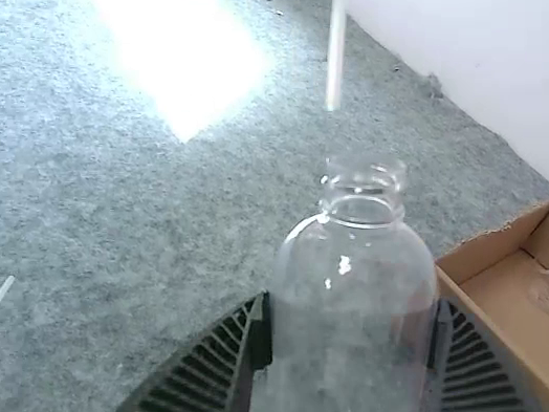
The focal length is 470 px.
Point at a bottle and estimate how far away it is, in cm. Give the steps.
Location: (352, 290)
Edge pixels: (272, 308), (433, 314)
Size in pixels = √((433 - 272)² + (314 - 308)²) = 161 px
Physical size ≈ 4.1 cm
Distance = focal length × physical size / size in pixels = 470 × 4.1 / 161 = 12.0 cm
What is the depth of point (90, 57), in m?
0.350
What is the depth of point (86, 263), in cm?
23.7
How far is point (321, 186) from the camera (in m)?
0.327
